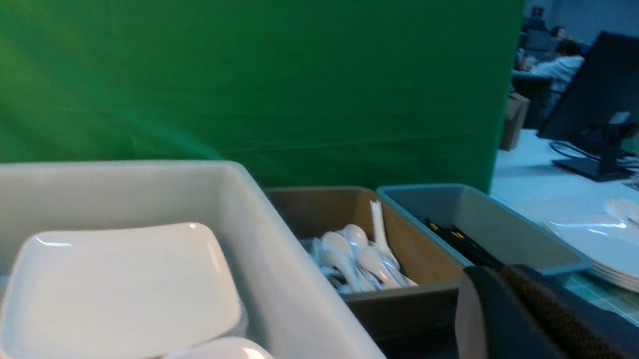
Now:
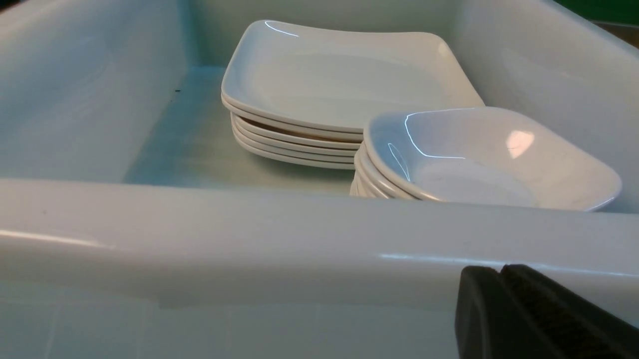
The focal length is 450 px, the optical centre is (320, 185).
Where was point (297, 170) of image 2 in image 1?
out of view
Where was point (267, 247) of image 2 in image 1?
out of view
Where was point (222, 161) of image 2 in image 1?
out of view
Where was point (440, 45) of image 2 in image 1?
[207, 234]
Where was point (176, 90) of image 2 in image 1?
out of view
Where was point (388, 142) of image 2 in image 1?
out of view
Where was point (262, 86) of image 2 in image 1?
[36, 317]
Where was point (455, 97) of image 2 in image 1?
[218, 290]
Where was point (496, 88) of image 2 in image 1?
[250, 276]
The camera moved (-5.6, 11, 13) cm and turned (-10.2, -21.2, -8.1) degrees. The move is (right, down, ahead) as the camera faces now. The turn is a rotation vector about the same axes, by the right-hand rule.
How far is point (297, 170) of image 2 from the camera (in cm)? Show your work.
Match in image 1: out of view, so can't triangulate
Depth by eye ≈ 41.1 cm
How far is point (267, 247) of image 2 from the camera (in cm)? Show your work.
Match in image 1: out of view, so can't triangulate
Depth by eye ≈ 11.9 cm
